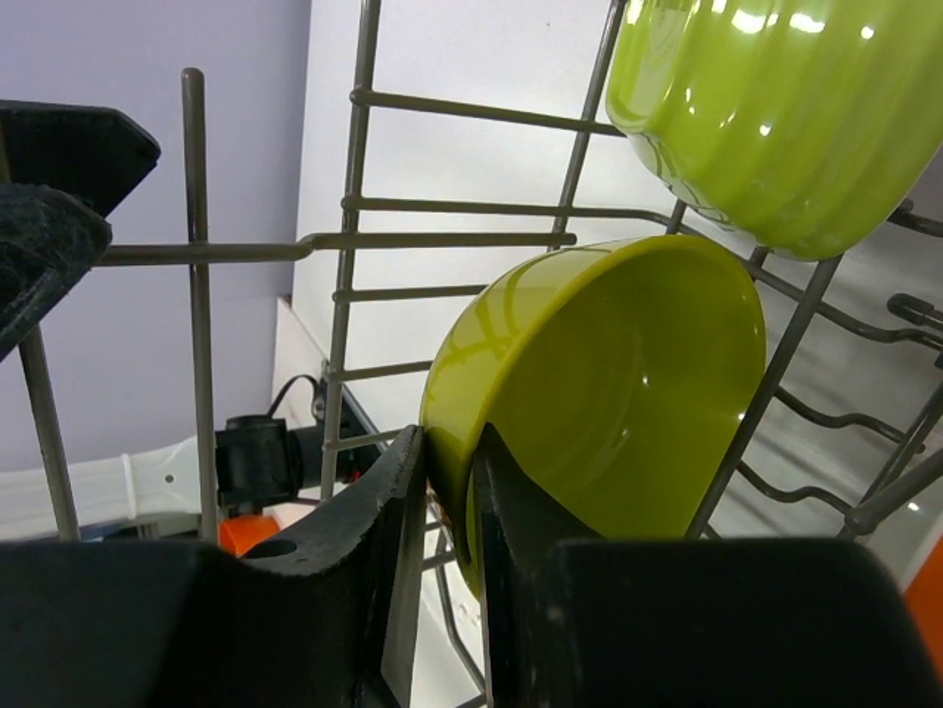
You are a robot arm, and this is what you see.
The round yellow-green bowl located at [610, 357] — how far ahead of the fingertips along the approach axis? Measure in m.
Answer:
0.045
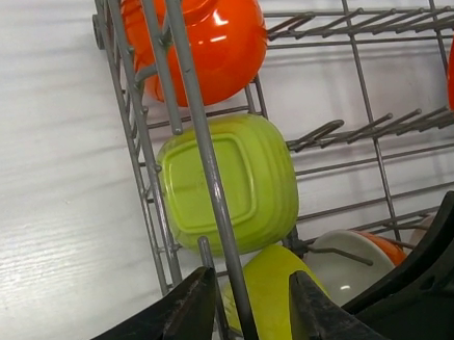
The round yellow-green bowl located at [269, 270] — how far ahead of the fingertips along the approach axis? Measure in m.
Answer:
0.058
